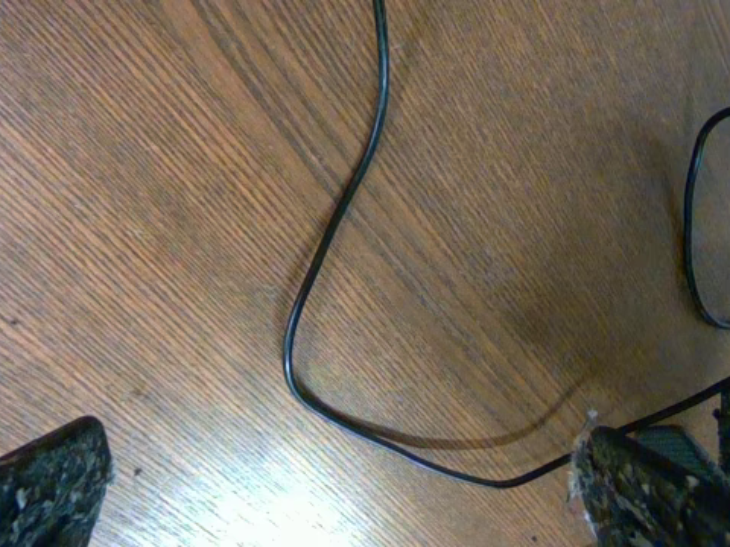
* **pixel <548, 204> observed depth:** 7.9in
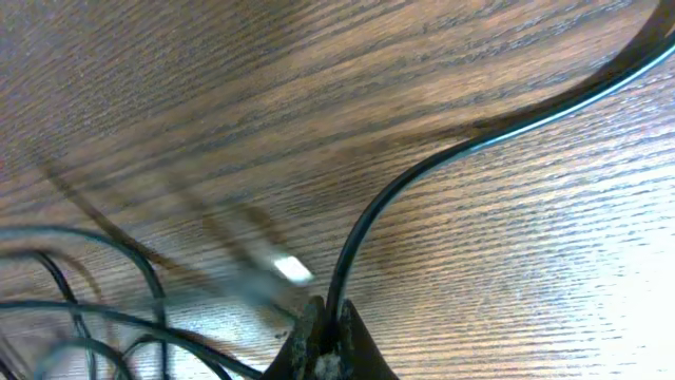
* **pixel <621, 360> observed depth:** 3.5in
